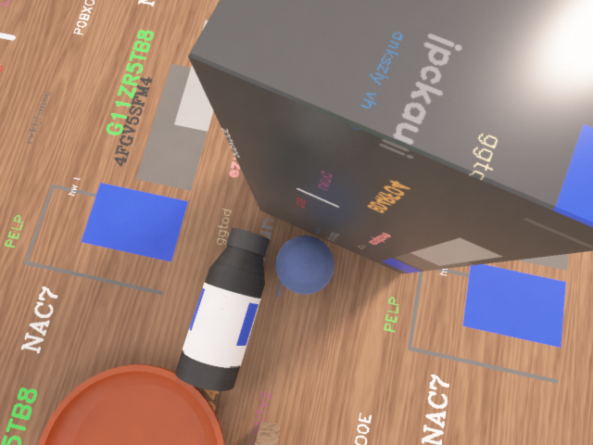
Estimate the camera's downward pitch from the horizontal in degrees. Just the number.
80

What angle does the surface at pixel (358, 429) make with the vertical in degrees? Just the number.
90

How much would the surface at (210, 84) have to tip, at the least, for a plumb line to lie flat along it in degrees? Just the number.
0

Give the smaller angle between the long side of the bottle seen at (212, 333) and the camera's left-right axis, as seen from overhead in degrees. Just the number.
74

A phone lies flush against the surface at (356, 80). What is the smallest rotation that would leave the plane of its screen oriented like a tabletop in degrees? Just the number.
0

